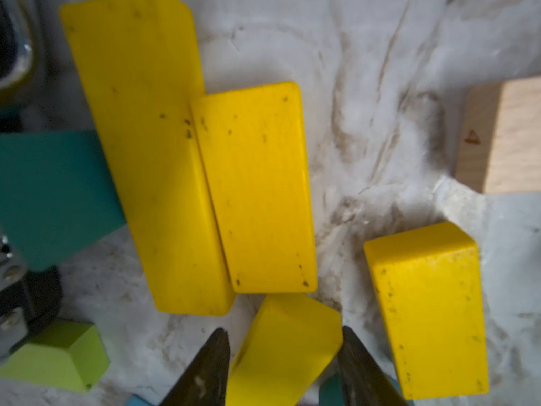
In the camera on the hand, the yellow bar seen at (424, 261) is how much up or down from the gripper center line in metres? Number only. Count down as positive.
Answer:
-0.045
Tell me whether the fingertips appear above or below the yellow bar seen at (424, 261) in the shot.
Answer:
below
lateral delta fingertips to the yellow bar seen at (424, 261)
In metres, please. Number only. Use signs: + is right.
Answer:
0.040
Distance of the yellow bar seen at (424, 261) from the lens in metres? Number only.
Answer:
0.066
